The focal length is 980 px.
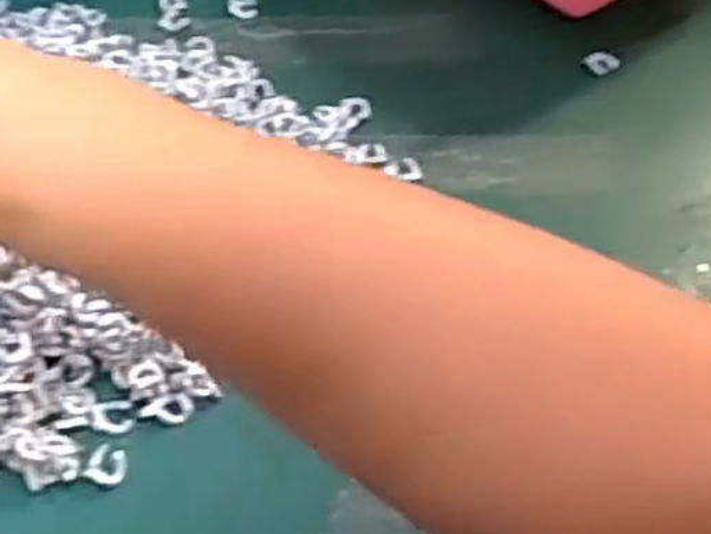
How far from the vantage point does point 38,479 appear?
0.36 metres

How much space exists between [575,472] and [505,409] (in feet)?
0.07

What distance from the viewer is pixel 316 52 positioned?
0.55 m

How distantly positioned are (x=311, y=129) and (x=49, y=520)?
23.5 centimetres

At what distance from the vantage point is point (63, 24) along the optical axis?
52.8cm

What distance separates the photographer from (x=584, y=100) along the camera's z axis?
566 mm

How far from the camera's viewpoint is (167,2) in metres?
0.56

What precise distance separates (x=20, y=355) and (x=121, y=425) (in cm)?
4.9

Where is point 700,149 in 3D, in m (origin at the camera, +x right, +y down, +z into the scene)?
(0.171, -0.061, 0.543)

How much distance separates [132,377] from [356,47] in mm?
255

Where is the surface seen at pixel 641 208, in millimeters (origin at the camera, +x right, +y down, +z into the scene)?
(136, -29, 518)

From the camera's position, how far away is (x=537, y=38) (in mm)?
590

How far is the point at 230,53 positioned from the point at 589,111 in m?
0.20

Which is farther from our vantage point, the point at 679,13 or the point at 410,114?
the point at 679,13

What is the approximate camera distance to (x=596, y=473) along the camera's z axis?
9.26 inches

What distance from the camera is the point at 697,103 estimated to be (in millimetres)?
569

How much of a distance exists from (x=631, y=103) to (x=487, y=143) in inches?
3.48

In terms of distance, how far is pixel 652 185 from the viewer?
52.8 centimetres

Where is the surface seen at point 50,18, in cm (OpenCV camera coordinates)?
(-17.2, -13.9, 52.9)
